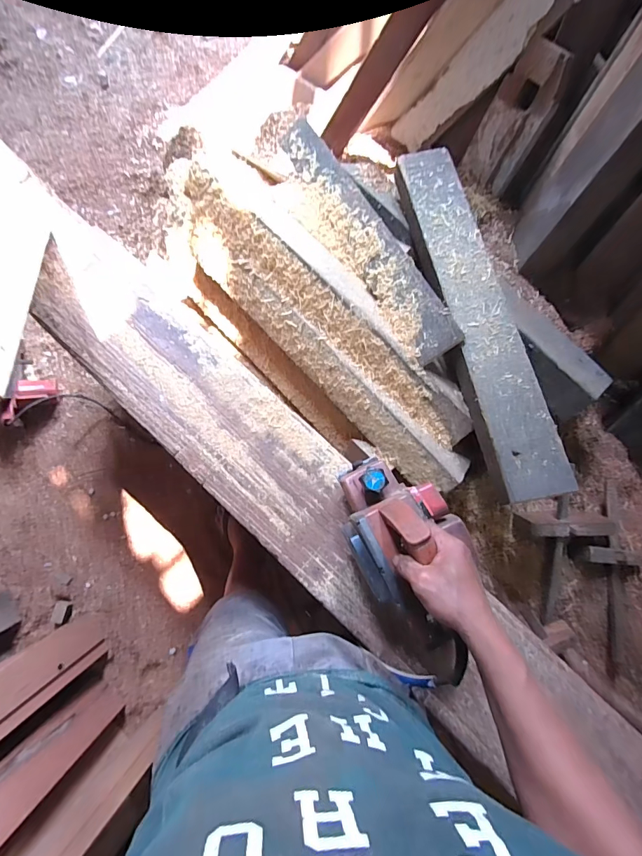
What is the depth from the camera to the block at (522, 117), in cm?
88.8
